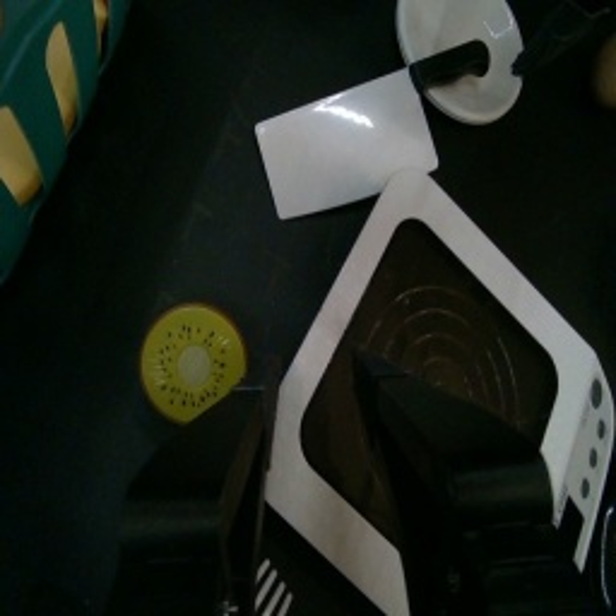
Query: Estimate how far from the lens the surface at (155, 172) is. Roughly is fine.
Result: around 20 cm
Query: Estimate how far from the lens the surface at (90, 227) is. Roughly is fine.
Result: around 19 cm
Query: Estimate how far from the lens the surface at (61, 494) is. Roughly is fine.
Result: around 17 cm
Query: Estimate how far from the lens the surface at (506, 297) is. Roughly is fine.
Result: around 22 cm
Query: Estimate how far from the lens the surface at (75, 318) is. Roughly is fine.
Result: around 18 cm
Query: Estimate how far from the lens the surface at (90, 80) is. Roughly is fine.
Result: around 17 cm
